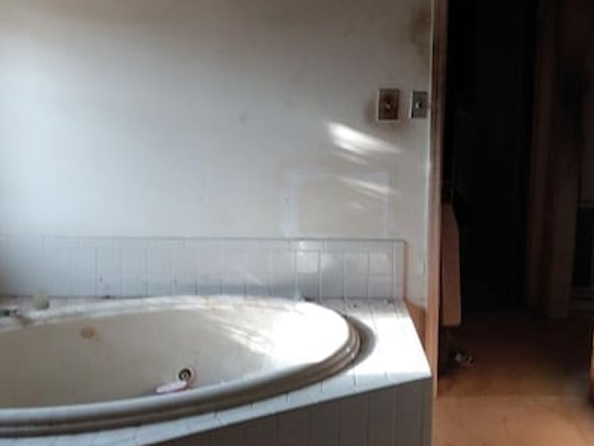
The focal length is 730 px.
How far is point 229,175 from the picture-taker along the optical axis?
3.14 metres

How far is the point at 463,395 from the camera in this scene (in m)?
3.36

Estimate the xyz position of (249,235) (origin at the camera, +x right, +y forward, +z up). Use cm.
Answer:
(-21, 320, -5)

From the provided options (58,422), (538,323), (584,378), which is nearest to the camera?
(58,422)

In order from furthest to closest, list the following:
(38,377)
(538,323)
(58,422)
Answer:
1. (538,323)
2. (38,377)
3. (58,422)

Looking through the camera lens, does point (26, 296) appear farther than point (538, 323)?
No

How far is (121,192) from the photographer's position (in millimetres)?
3162

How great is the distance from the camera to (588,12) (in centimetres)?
399

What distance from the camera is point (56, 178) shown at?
10.3 ft

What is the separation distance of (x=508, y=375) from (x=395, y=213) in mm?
1051

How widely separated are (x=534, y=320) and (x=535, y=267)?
32 centimetres

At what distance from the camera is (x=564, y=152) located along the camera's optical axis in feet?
13.6

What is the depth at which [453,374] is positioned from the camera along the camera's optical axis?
356 cm

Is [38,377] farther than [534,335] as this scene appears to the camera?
No

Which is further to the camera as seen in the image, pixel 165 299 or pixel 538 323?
pixel 538 323

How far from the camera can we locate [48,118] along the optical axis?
309 cm

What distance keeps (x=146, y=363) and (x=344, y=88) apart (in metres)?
1.41

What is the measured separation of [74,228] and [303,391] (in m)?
1.40

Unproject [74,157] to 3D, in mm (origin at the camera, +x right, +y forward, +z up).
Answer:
(-955, 3129, 282)

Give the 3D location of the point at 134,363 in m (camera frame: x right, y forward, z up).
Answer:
(-0.67, 3.06, -0.58)

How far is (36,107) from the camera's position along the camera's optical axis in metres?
3.08

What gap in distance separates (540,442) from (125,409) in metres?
1.71

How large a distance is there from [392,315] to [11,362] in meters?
1.51
